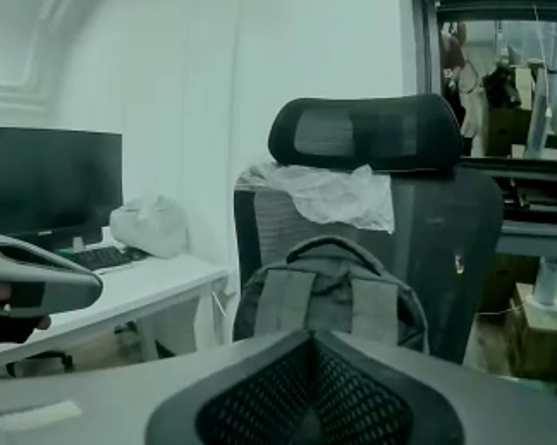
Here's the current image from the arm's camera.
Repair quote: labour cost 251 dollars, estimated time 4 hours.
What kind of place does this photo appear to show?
It appears to be an office or workspace with white walls.

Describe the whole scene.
A dark backpack rests on a black mesh office chair with a headrest, and a crumpled piece of clear plastic hangs over the chair's back. To the left, a white desk holds a black monitor, a keyboard and a pale plastic bag. On the right, an opening shows a cluttered area with boxes, and parts of the gripper fill the bottom of the view.

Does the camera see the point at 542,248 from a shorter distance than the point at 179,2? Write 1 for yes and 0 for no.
1

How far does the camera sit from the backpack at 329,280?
391 mm

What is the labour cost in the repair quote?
251 dollars

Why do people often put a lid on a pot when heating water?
A lid traps heat and steam, so the water boils faster.

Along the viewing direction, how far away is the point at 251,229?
588 mm

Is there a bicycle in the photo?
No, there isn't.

